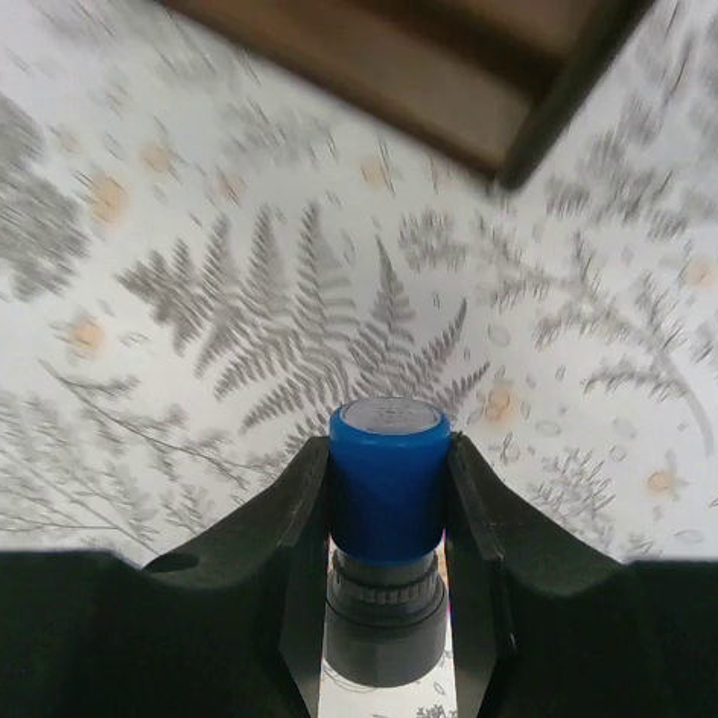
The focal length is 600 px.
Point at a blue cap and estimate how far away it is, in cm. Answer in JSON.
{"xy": [388, 441], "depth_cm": 12.1}
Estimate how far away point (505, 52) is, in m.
0.182
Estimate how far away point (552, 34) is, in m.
0.161
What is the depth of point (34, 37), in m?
0.233
